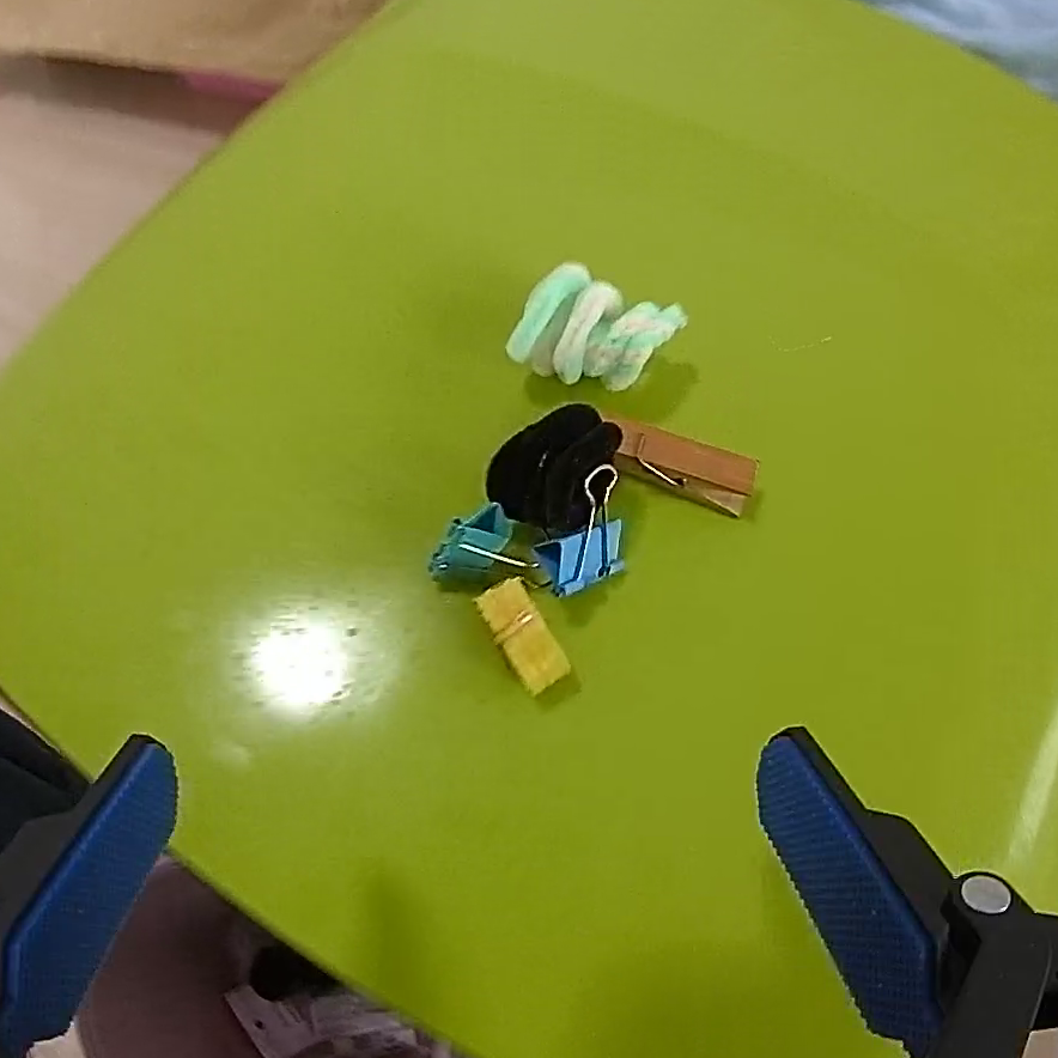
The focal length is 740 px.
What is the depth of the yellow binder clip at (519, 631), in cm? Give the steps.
Actual size ≈ 3.0 cm
Edges: (493, 586), (554, 689)
Size in pixels = sqrt((554 - 493)^2 + (689 - 586)^2) = 120 px
Distance = focal length * actual size / size in pixels = 740 * 3.0 / 120 = 18.5 cm
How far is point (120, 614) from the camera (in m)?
0.210
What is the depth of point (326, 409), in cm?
23.3
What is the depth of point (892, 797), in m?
0.172
